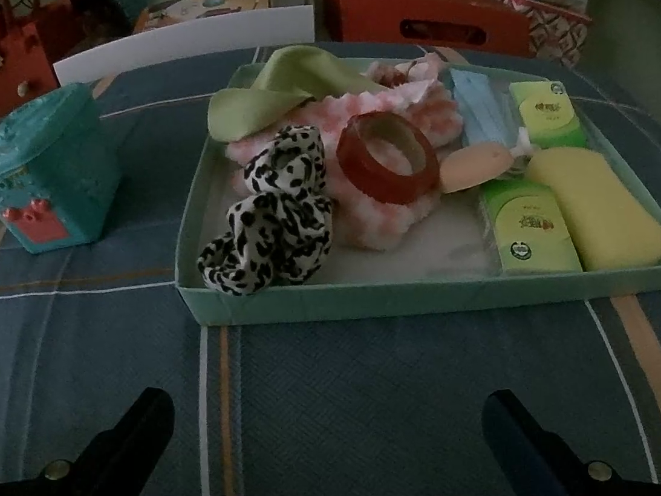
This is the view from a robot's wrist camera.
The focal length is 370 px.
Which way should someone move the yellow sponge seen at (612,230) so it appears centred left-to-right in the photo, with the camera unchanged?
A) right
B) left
B
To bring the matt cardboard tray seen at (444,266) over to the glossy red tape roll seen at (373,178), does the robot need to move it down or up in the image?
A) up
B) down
A
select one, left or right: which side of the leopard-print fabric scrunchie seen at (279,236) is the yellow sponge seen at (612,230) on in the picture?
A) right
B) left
A
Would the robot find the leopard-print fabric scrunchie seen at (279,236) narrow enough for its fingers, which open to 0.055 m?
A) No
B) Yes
B
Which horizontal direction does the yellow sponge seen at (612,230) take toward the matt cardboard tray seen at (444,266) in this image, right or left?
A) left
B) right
A
